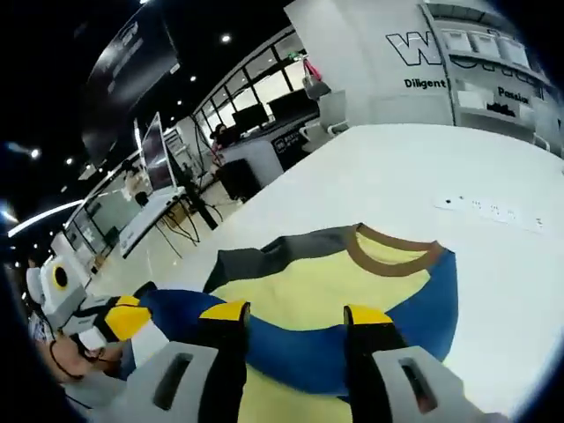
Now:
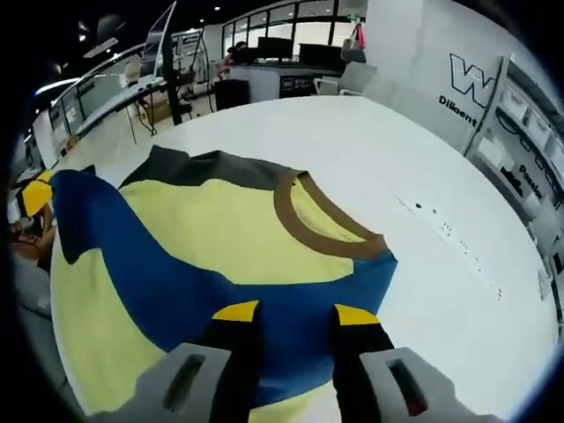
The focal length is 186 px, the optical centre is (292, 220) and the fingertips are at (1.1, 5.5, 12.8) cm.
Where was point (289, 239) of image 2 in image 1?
[378, 278]
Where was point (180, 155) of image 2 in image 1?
[249, 252]
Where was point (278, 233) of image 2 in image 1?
[367, 277]
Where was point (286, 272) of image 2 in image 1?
[388, 301]
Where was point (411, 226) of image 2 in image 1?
[452, 219]
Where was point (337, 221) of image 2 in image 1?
[401, 248]
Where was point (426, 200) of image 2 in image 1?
[452, 191]
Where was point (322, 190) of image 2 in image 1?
[378, 231]
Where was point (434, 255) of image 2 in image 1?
[477, 231]
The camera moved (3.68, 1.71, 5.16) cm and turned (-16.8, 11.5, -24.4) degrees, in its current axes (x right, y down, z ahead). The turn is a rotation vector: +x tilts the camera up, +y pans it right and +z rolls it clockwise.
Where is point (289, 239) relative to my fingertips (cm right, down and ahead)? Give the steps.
In image 1: (378, 278)
Lens distortion: too large to triangulate
Depth by eye ~ 17.2 cm
Right of the camera = (x - centre x) * depth / focal length = (289 - 292) * 17.2 / 186 = -0.3 cm
Down from the camera = (y - centre y) * depth / focal length = (239 - 220) * 17.2 / 186 = 1.8 cm
From the fingertips = (right, down, depth) - fingertips = (-0.3, 1.8, 17.2) - (1.1, 5.5, 12.8) = (-1.4, -3.7, 4.4) cm
Would the fingertips close on that exact spot? no
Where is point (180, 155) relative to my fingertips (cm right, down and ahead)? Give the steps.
In image 1: (249, 252)
Lens distortion: too large to triangulate
Depth by eye ~ 21.9 cm
Right of the camera ~ -16.0 cm
Down from the camera ~ -9.3 cm
From the fingertips = (right, down, depth) - fingertips = (-16.0, -9.3, 21.9) - (1.1, 5.5, 12.8) = (-17.1, -14.8, 9.1) cm
Would the fingertips close on that exact spot? no
